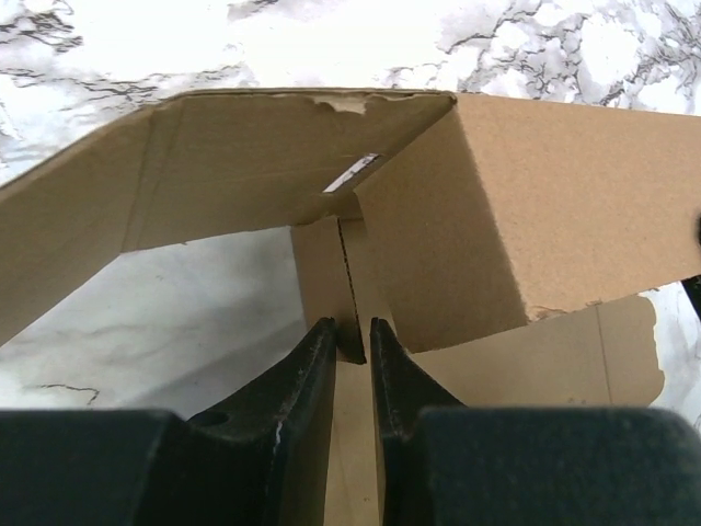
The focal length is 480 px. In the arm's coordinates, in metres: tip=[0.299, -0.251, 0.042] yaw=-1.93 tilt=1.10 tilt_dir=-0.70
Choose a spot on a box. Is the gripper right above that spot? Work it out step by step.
Box: at (489, 213)
Going straight down, the gripper lands at: (352, 328)
Offset right in the image ≈ -0.008 m (measured parallel to the ground, though from here the point appears right of the landing spot)
Offset up in the image ≈ 0.023 m
Image right, in the arm's axes = (cos(yaw), sin(yaw)) = (cos(-1.93), sin(-1.93)) = (-0.352, -0.936)
Image up, in the arm's axes = (-sin(yaw), cos(yaw)) = (0.936, -0.352)
Move = offset right × image right + offset up × image up = -0.008 × (-0.352, -0.936) + 0.023 × (0.936, -0.352) = (0.024, -0.001) m
New position = tip + move = (0.299, -0.251) + (0.024, -0.001) = (0.323, -0.252) m
Distance to move = √(0.024² + (-0.001)²) = 0.024 m
Lined up (within 0.02 m)? 0.024 ≥ 0.02, so no
